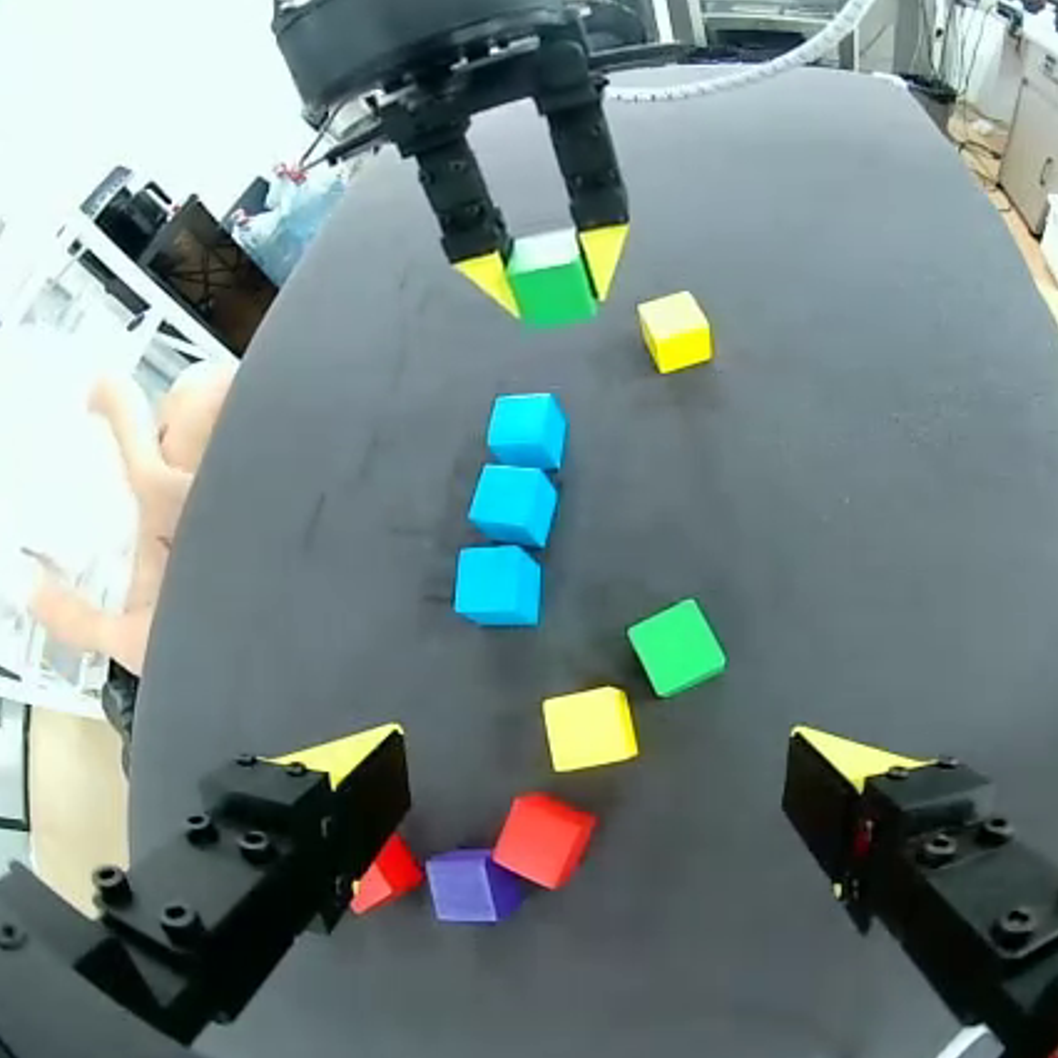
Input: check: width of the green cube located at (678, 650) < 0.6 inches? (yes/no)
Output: no
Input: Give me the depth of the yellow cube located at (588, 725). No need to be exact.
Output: 8 inches
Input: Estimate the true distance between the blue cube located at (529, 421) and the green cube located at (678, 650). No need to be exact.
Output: 5 inches
